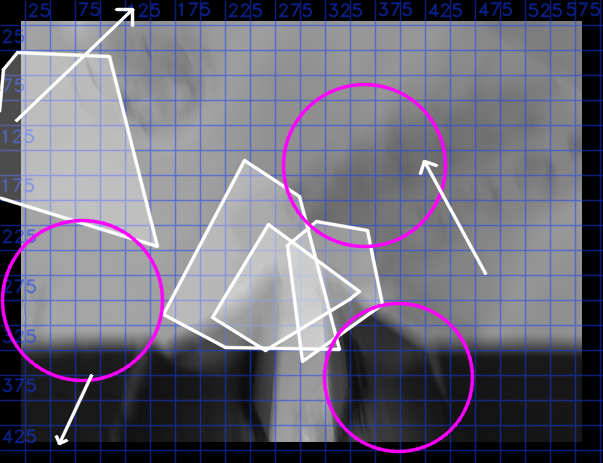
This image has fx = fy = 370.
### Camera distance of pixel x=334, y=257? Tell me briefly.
Roughly 18.6 cm from the viewpoint.

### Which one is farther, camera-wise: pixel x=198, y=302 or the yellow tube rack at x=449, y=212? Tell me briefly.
Pixel x=198, y=302 lies farther out.

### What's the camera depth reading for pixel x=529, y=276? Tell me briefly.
Roughly 27.6 cm from the viewpoint.

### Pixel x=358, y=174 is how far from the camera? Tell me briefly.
It's roughly 26.5 cm from the lens.

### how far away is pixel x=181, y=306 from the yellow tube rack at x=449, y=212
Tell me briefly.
Somewhere around 20.2 cm.

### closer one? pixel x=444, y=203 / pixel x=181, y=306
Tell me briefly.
I'd say pixel x=444, y=203.

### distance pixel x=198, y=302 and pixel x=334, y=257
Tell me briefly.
The distance is about 13.8 cm.

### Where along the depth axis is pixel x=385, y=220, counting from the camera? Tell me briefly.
18.7 cm.

